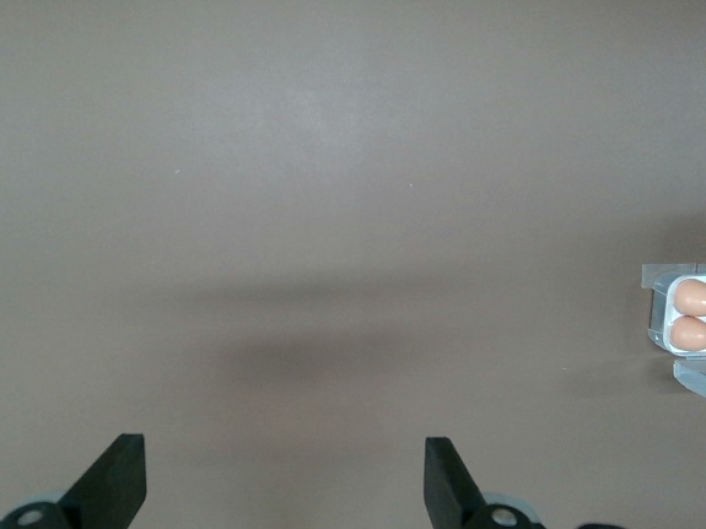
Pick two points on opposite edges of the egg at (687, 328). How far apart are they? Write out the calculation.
Actual size: about 4.1 cm
Endpoints: (687, 316), (687, 350)
Size in pixels = 350 - 316 = 34 px
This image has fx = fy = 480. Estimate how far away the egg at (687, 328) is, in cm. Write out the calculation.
Depth = focal length * actual size / size in pixels = 480 * 4.1 / 34 = 57.9 cm
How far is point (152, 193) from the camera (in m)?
0.558
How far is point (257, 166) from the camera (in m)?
0.555
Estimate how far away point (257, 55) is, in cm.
53.5
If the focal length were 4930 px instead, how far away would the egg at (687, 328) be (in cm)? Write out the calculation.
Depth = focal length * actual size / size in pixels = 4930 * 4.1 / 34 = 594.5 cm
